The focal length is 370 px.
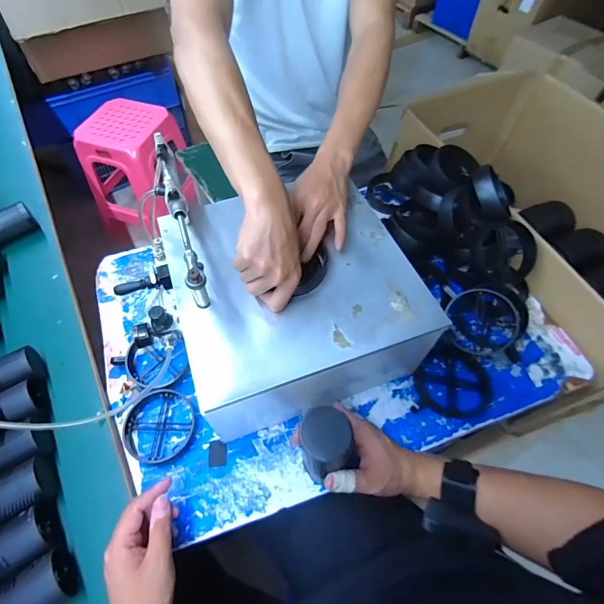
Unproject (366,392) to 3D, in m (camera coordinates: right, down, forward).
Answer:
(0.094, 0.136, 0.568)

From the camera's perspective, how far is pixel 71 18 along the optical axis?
131.6 centimetres

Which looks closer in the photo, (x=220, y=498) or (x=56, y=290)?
(x=220, y=498)

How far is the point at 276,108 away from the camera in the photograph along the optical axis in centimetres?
72.4

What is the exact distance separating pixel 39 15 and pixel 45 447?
5.199ft

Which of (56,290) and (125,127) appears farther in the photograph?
(125,127)

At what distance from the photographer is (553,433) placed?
1251 mm

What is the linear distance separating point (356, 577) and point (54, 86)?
6.174 ft

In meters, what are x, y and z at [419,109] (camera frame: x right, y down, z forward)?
(0.346, -0.575, 1.115)

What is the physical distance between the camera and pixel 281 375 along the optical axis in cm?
42.2

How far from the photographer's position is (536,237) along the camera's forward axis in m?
0.628

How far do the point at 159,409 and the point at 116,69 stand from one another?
1606 millimetres

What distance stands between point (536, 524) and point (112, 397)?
0.552 meters

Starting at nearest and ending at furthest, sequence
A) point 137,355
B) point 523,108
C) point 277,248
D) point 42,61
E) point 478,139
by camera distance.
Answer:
point 277,248
point 137,355
point 523,108
point 478,139
point 42,61

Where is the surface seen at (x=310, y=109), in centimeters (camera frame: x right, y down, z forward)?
(1.5, -39.2, 74.7)

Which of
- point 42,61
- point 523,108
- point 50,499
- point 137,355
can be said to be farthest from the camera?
point 42,61

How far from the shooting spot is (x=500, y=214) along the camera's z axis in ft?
2.050

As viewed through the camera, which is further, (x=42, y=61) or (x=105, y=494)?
(x=42, y=61)

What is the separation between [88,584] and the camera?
42.0 cm

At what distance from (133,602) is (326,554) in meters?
0.237

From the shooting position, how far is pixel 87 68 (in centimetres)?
144.0

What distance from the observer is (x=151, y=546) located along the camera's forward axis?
15.29 inches

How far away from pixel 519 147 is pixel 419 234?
1.843 ft
